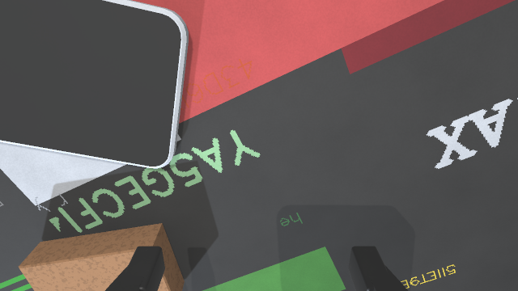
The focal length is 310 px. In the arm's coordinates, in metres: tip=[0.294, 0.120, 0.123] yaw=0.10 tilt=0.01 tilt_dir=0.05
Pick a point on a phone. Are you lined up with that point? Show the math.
Phone: at (92, 78)
Where the gripper would land: (255, 193)
Gap right in the picture: about -0.073 m
Gap up in the picture: about 0.067 m
Picture right, in the arm's axes = (cos(yaw), sin(yaw)) = (cos(0.10), sin(0.10)) = (0.995, 0.100)
Picture up, in the arm's axes = (-sin(yaw), cos(yaw)) = (-0.100, 0.995)
Move = gap right * picture right + gap up * picture up = -0.073 * (0.995, 0.100) + 0.067 * (-0.100, 0.995) = (-0.079, 0.059) m
Target = tip + move = (0.294, 0.120) + (-0.079, 0.059) = (0.215, 0.179) m
Distance to move = sqrt((-0.079)^2 + 0.059^2) = 0.099 m
Lined up (within 0.02 m)? 0.099 >= 0.02, so no
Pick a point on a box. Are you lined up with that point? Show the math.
Box: at (96, 260)
Where the gripper would land: (255, 193)
Gap right in the picture: about -0.085 m
Gap up in the picture: about -0.028 m
Picture right, in the arm's axes = (cos(yaw), sin(yaw)) = (cos(0.10), sin(0.10)) = (0.995, 0.100)
Picture up, in the arm's axes = (-sin(yaw), cos(yaw)) = (-0.100, 0.995)
Move = gap right * picture right + gap up * picture up = -0.085 * (0.995, 0.100) + (-0.028) * (-0.100, 0.995) = (-0.082, -0.036) m
Target = tip + move = (0.294, 0.120) + (-0.082, -0.036) = (0.212, 0.084) m
Distance to move = sqrt((-0.082)^2 + (-0.036)^2) = 0.090 m
Lined up (within 0.02 m)? 0.090 >= 0.02, so no
